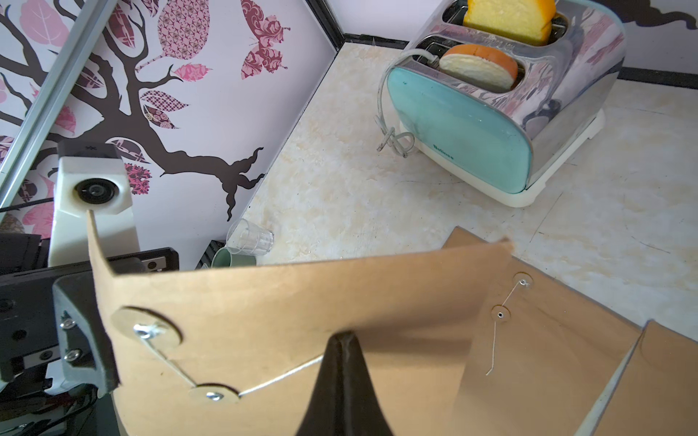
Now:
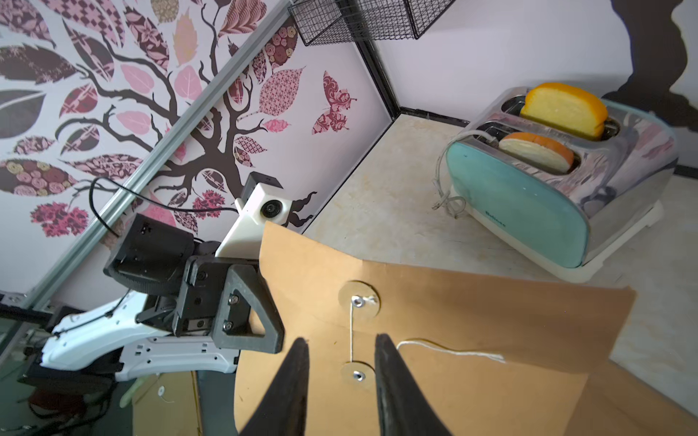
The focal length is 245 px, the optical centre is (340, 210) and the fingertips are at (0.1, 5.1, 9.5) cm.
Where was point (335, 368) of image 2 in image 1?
[183, 394]
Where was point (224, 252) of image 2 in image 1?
[56, 260]
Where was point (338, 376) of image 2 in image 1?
[192, 400]
